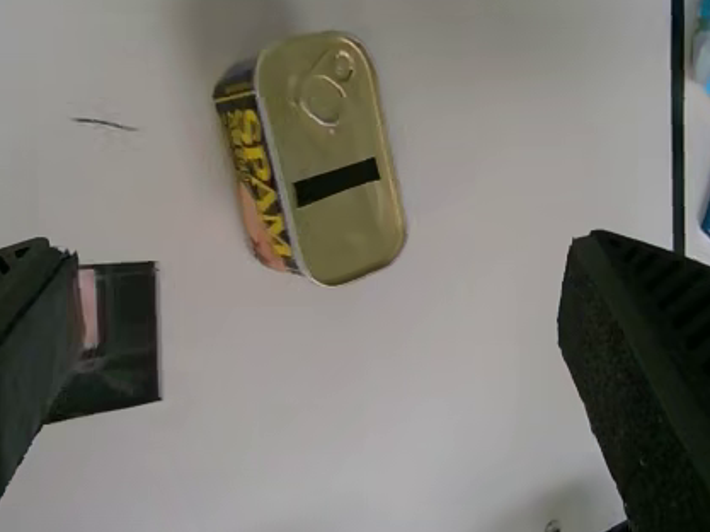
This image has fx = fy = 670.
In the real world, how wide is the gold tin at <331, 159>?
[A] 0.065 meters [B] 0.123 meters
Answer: A
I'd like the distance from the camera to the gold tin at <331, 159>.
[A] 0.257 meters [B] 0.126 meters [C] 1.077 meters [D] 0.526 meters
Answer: A
